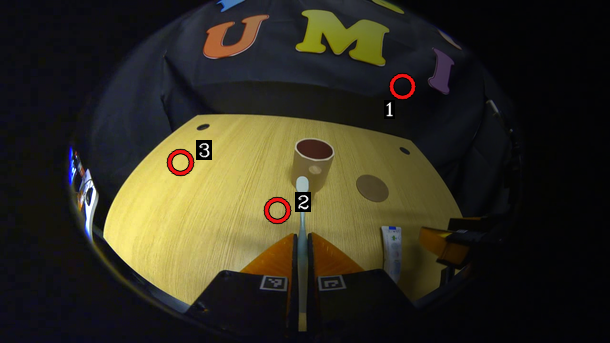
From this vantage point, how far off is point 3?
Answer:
0.322 m
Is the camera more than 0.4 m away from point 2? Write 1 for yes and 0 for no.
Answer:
0
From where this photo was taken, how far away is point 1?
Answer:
0.406 m
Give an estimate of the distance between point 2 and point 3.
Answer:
0.321 m
